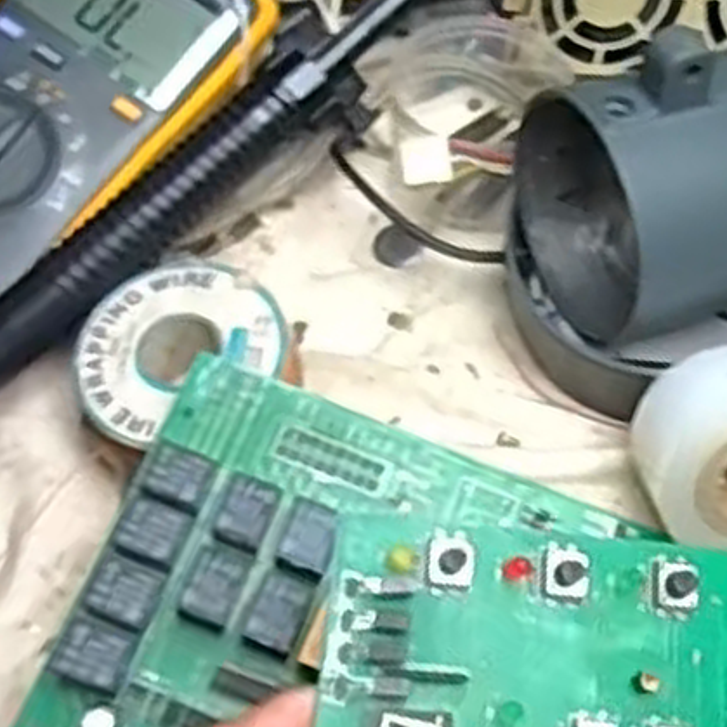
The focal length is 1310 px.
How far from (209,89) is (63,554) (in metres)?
0.171

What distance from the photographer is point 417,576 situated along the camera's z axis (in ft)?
1.094

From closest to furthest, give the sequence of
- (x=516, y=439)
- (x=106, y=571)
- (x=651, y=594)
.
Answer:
(x=651, y=594) < (x=106, y=571) < (x=516, y=439)

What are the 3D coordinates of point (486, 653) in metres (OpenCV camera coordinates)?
(0.031, 0.071, 0.332)

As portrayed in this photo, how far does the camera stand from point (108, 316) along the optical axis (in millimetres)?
444

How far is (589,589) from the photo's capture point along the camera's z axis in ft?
1.117

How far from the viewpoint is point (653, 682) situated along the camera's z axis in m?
0.333

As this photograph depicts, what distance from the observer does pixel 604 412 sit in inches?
17.41

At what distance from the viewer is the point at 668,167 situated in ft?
1.224

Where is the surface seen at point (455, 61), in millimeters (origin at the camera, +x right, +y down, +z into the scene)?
(36, -118, 503)

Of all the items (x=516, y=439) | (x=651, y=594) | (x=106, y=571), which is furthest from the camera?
(x=516, y=439)

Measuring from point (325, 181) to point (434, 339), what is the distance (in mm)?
76

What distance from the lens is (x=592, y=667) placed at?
33.6cm

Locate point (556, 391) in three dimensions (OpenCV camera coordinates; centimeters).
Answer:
(6.6, 0.9, 44.9)

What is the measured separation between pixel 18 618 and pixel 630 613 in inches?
7.78

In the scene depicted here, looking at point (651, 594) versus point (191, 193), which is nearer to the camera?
point (651, 594)

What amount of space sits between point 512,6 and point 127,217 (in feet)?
0.553

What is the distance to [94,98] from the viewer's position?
0.477 meters

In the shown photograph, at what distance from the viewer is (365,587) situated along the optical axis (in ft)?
1.084

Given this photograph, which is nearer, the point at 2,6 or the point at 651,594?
the point at 651,594

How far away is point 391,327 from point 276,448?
0.079 metres

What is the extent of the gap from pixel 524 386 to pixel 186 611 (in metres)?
0.138
